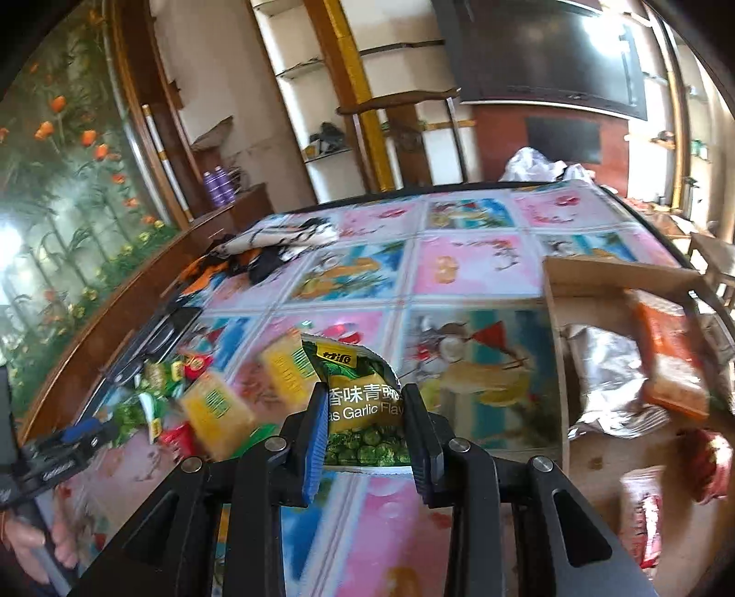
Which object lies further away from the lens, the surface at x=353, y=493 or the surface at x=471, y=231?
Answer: the surface at x=471, y=231
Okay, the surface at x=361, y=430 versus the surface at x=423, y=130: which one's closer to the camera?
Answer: the surface at x=361, y=430
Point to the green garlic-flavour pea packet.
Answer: x=363, y=404
